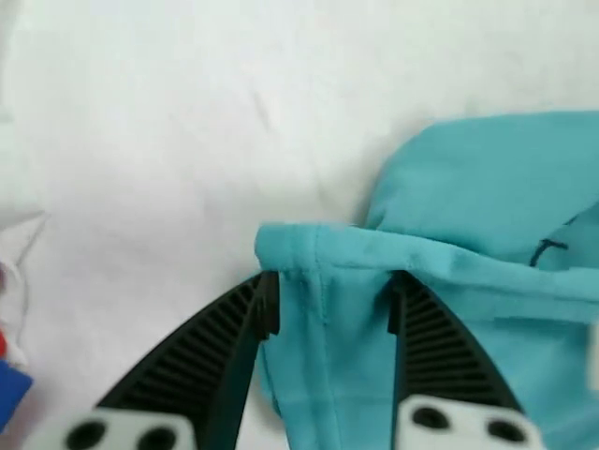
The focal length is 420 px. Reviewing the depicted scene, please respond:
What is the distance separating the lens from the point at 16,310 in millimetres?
178

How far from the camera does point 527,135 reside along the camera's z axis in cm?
13.8

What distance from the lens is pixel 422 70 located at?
6.12 inches

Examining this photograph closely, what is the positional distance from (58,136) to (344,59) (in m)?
0.12

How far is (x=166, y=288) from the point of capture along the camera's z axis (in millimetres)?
178

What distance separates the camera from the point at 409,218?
140mm

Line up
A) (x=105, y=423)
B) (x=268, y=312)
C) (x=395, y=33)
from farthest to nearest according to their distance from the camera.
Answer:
(x=395, y=33) → (x=268, y=312) → (x=105, y=423)

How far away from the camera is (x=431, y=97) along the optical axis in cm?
15.7

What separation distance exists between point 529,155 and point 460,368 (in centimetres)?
8.2

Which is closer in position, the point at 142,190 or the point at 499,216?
the point at 499,216

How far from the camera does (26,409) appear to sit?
0.19 meters

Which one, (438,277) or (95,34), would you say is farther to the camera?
(95,34)

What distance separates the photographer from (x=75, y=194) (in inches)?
6.81

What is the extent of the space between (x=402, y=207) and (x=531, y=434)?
3.16 inches

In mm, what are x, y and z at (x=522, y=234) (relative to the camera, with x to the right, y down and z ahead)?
(73, 3, 139)

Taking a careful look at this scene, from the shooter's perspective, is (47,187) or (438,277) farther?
(47,187)

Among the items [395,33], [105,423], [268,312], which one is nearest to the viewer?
[105,423]

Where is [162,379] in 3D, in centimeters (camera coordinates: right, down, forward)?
(-2.8, 3.2, 8.7)

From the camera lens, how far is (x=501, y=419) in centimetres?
7.4

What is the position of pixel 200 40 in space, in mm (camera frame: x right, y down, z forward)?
(-37, -69, 159)

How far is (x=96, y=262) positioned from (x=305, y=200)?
0.300 feet

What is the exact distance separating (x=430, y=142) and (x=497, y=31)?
0.05 metres

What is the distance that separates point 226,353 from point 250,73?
0.11 meters
